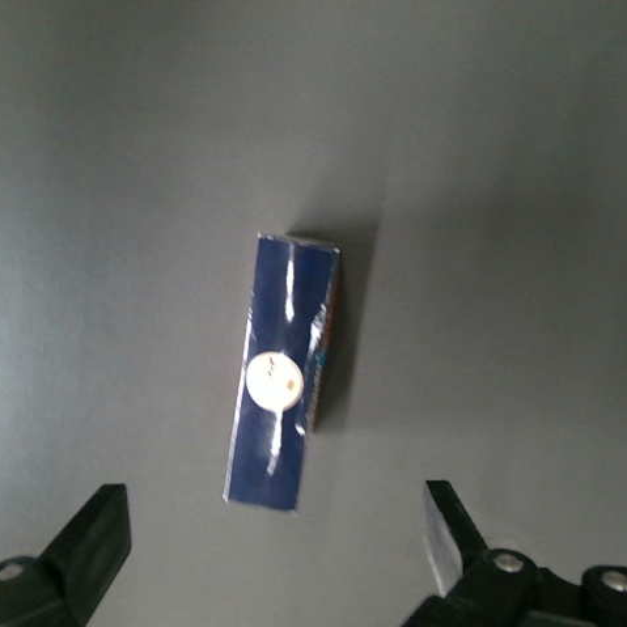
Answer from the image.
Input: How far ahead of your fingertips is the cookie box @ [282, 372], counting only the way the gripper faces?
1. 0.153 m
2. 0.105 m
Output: 2
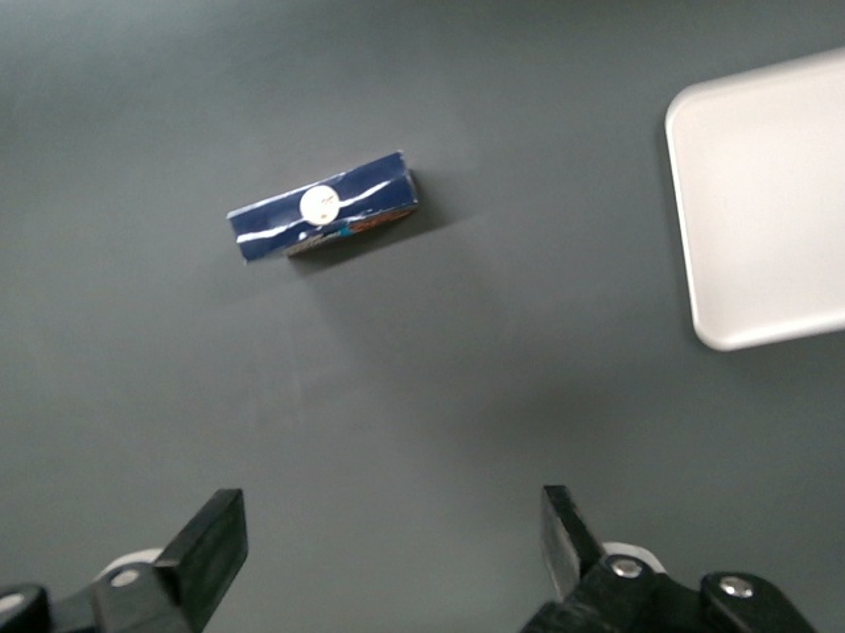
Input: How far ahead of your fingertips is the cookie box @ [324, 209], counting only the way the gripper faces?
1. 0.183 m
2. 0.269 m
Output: 2
